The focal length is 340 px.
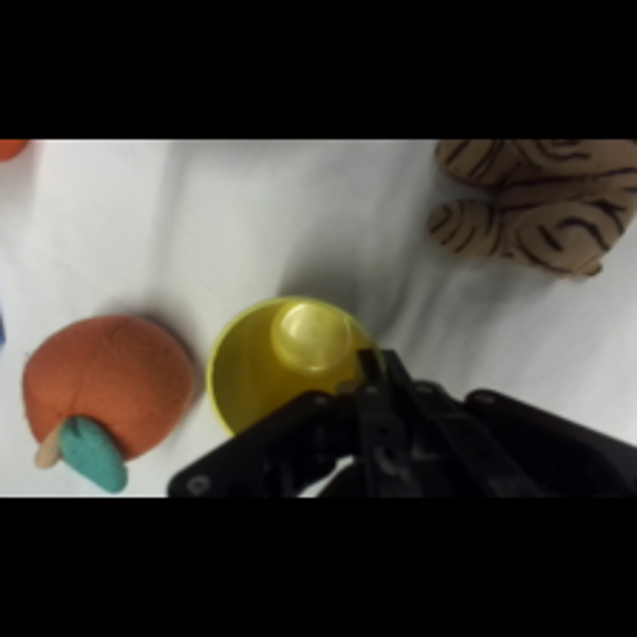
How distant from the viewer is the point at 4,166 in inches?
8.79

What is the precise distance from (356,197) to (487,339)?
0.12 meters

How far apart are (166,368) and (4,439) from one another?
0.19m

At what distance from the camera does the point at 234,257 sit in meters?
0.23

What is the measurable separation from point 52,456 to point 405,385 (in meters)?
0.18

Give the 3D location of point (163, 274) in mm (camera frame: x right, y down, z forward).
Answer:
(-106, -33, 233)

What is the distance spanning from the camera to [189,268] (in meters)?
0.23

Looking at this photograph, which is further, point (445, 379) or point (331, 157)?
point (445, 379)

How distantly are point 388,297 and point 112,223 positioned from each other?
7.41 inches

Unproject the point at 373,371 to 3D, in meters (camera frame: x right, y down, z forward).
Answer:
(0.021, 0.019, 0.132)

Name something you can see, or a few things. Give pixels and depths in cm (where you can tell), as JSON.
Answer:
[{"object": "orange-red round toy", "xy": [115, 376], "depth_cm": 18.6}, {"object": "yellow cup", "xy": [263, 373], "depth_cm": 20.3}, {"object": "striped tiger plush", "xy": [533, 200]}]

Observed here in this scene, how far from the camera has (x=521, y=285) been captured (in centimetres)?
21.7

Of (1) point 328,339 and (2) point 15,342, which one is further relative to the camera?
(2) point 15,342

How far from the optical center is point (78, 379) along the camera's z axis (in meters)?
0.18

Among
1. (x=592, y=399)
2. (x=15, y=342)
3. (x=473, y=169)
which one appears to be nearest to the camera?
(x=473, y=169)

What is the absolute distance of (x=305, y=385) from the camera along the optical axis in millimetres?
216

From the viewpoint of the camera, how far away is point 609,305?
0.22 m

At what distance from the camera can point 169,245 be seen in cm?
22.8
